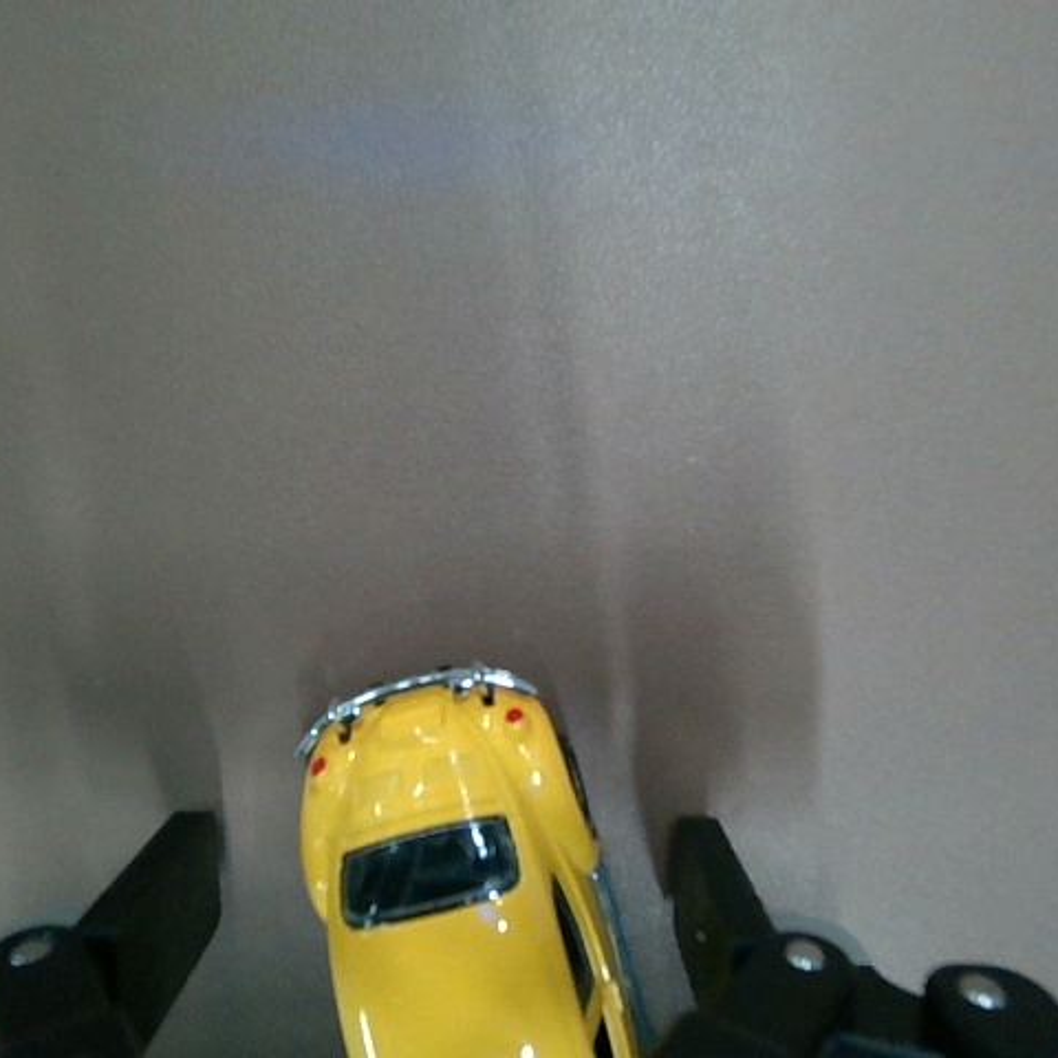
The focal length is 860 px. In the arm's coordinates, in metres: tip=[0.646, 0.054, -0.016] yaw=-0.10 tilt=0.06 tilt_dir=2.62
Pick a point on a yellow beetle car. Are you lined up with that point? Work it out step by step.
Yellow beetle car: at (452, 882)
Going straight down, the gripper lands at: (454, 842)
Offset right in the picture ≈ 0.005 m
Offset up in the picture ≈ 0.015 m (measured parallel to the ground, though from here the point appears below the landing spot)
Picture right, in the arm's axes = (cos(yaw), sin(yaw)) = (cos(-0.10), sin(-0.10)) = (0.995, -0.100)
Picture up, in the arm's axes = (-sin(yaw), cos(yaw)) = (0.100, 0.995)
Move = offset right · picture right + offset up · picture up = 0.005 · (0.995, -0.100) + 0.015 · (0.100, 0.995) = (0.006, 0.014) m
Goal = tip + move = (0.646, 0.054) + (0.006, 0.014) = (0.652, 0.068) m
Distance to move = √(0.006² + 0.014²) = 0.015 m
Lined up (within 0.02 m)? 0.015 < 0.02, so yes
